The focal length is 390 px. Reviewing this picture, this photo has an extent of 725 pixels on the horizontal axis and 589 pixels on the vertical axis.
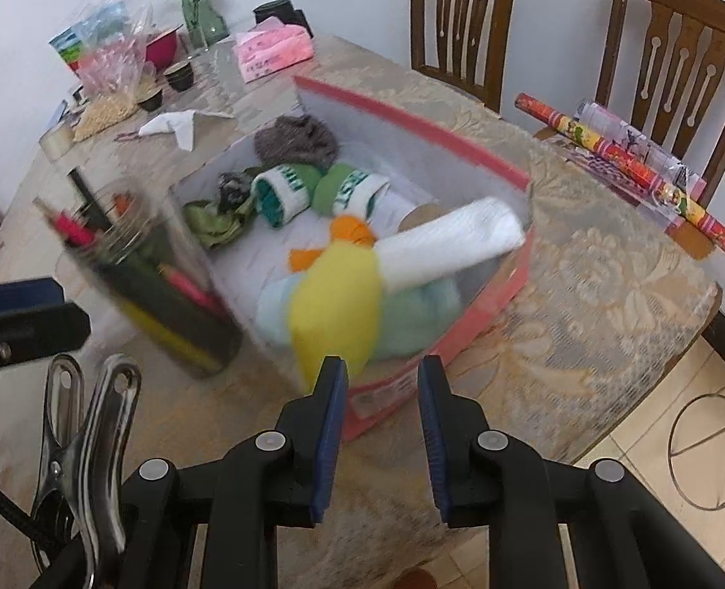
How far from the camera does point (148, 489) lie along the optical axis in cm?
6.2

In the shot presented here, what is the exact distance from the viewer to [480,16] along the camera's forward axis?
0.788 meters

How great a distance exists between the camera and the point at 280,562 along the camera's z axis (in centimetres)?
17.6

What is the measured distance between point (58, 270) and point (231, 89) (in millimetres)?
422

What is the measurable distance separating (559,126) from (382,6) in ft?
2.812

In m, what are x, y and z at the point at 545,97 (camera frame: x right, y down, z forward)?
(0.587, -0.630, 1.028)

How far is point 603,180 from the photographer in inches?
25.37

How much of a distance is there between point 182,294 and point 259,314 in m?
0.052

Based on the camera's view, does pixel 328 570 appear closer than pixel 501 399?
Yes

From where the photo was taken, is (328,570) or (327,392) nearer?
(327,392)

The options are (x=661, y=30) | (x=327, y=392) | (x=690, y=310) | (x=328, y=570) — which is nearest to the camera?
(x=327, y=392)

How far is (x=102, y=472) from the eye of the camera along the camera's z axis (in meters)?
0.057

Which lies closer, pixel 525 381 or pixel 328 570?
pixel 328 570

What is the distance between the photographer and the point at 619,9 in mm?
526

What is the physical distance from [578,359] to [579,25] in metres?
1.066

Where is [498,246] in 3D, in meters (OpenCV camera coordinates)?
(0.069, -0.024, 0.187)

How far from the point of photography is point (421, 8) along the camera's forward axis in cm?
93.2

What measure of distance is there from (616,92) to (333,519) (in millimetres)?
1019

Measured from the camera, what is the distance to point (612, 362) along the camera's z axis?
0.681ft

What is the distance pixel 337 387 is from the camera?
10.6 centimetres

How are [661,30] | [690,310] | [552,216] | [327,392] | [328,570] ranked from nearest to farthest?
[327,392] < [328,570] < [690,310] < [552,216] < [661,30]

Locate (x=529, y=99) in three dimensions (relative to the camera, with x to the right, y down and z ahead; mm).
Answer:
(414, -485, 813)

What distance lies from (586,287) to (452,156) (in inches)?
5.25
